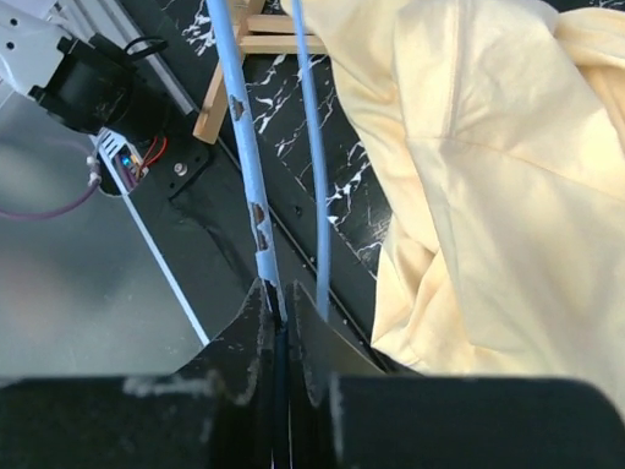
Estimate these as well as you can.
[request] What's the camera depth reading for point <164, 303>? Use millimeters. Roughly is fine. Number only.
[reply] 488
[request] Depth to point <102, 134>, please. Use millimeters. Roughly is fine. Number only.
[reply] 574
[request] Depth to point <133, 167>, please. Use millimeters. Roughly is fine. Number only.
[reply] 545
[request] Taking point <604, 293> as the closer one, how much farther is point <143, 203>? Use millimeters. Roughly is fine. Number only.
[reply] 222
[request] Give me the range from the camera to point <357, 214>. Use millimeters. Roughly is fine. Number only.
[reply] 424
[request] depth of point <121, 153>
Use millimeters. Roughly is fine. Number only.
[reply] 559
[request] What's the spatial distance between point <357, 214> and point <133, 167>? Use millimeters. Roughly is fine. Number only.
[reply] 282
